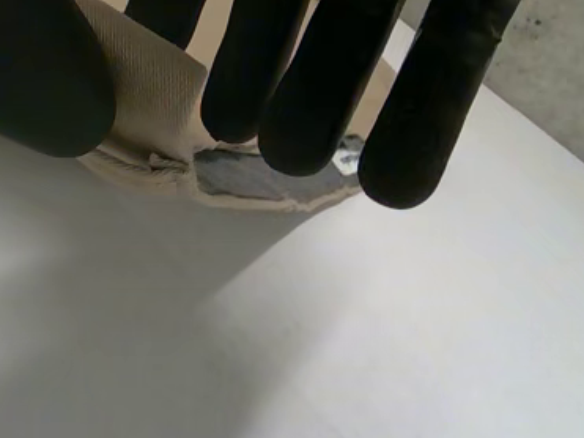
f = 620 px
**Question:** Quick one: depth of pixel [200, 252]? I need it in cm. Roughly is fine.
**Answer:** Maybe 23 cm.

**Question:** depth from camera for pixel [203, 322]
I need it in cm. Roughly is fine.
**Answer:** Roughly 21 cm from the viewpoint.

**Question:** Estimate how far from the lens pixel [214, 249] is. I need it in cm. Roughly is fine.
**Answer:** Maybe 24 cm.

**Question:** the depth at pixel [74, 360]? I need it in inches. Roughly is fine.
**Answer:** Depth: 7 in.

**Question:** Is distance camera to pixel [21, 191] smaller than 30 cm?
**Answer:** Yes.

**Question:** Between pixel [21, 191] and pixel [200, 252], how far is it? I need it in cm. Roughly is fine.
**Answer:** ~7 cm

